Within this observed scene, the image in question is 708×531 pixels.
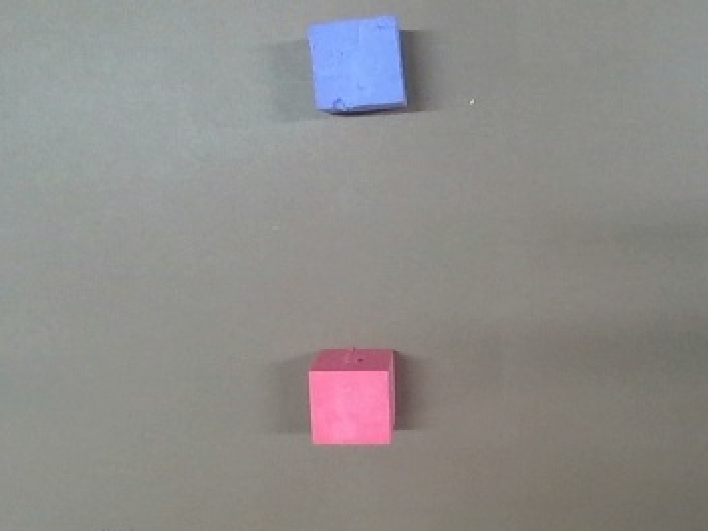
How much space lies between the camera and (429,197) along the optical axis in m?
0.608

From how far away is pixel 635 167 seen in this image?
0.587m

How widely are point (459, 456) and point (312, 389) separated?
0.148 m

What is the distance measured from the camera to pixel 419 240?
0.614 m

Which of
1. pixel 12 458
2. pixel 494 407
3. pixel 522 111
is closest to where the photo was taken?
pixel 522 111

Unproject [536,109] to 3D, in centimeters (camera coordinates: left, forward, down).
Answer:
(-14.1, 58.8, -12.0)

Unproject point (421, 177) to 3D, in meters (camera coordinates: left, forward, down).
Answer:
(-0.054, 0.606, -0.069)

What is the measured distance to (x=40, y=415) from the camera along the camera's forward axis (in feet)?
2.205

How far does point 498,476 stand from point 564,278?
0.582 ft

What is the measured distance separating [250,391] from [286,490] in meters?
0.093

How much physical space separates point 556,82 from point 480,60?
60 mm

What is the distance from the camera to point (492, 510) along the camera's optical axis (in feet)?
2.107

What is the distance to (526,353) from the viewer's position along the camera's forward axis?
2.027ft

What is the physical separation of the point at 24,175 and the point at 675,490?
596mm

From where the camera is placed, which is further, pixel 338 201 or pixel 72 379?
pixel 72 379

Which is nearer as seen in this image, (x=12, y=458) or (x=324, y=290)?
(x=324, y=290)

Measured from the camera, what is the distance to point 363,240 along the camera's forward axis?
0.619 m

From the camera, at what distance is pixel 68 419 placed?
2.199 feet

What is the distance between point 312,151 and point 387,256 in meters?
0.102

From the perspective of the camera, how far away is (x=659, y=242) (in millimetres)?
593

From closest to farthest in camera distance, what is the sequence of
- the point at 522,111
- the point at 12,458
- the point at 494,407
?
1. the point at 522,111
2. the point at 494,407
3. the point at 12,458

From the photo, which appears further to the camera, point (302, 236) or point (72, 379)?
point (72, 379)

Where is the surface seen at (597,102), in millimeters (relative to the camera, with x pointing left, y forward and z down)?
(-188, 582, -126)
